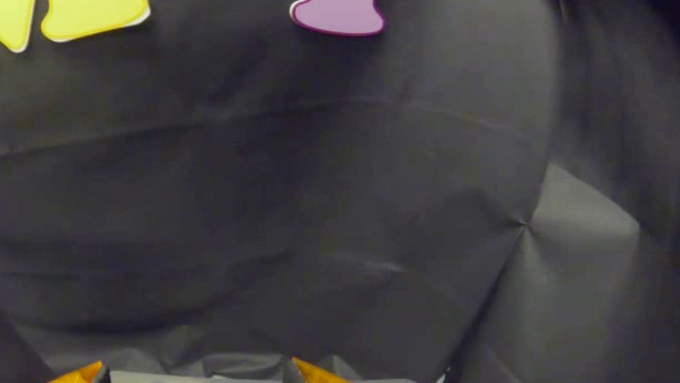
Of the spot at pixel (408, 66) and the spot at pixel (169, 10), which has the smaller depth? the spot at pixel (169, 10)
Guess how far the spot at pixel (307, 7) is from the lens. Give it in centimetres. 39.7 cm
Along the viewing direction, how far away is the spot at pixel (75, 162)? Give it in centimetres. 40.4 cm
